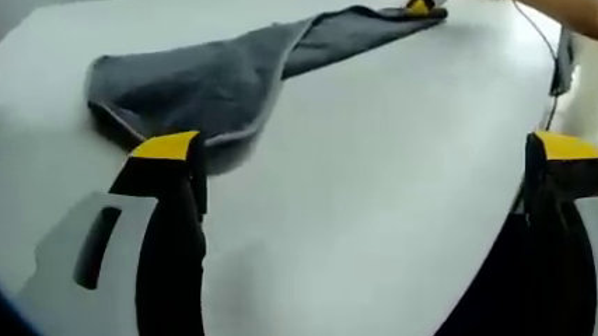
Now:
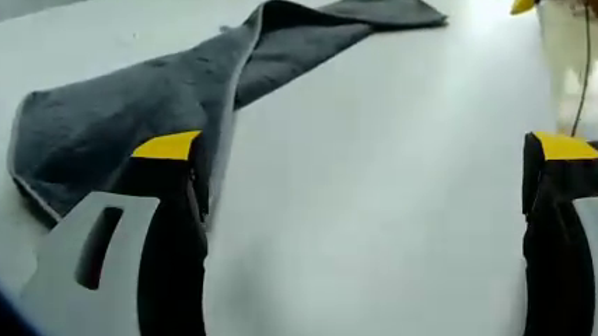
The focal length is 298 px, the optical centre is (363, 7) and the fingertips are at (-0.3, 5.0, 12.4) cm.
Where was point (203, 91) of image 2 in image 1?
[256, 63]
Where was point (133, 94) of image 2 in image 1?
[193, 64]
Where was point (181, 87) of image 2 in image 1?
[237, 61]
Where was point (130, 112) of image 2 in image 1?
[190, 75]
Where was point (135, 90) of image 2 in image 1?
[194, 61]
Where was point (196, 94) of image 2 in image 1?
[250, 66]
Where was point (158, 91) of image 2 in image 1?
[215, 63]
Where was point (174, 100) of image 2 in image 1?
[231, 68]
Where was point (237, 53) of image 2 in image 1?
[288, 40]
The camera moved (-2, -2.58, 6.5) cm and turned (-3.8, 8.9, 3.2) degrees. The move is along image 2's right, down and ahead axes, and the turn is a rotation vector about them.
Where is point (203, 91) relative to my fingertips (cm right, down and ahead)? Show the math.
In image 1: (256, 63)
Lens distortion: too large to triangulate
Depth ≈ 24.1 cm
Right of the camera ≈ -14.9 cm
Down from the camera ≈ 7.9 cm
From the fingertips = (right, down, depth) - fingertips = (-14.9, 7.9, 24.1) - (-0.3, 5.0, 12.4) = (-14.6, 2.9, 11.7) cm
If I closed now, would that point be between the fingertips? no
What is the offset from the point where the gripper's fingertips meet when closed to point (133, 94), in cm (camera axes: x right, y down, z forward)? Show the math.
In image 1: (193, 64)
Lens distortion: too large to triangulate
Depth ≈ 22.5 cm
Right of the camera ≈ -23.2 cm
Down from the camera ≈ 8.8 cm
From the fingertips = (right, down, depth) - fingertips = (-23.2, 8.8, 22.5) - (-0.3, 5.0, 12.4) = (-22.9, 3.8, 10.1) cm
If I closed now, would that point be between the fingertips? no
